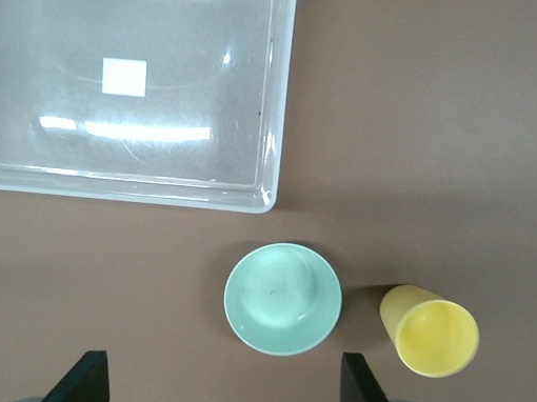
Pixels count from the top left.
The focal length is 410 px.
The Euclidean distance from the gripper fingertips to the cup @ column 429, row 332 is 33.2 cm.
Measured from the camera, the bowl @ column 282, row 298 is 45.5 cm away.
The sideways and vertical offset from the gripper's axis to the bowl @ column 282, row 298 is 4.7 cm right and 4.6 cm down.
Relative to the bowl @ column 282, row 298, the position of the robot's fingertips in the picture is lower.
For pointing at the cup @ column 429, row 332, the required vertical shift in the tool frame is down.
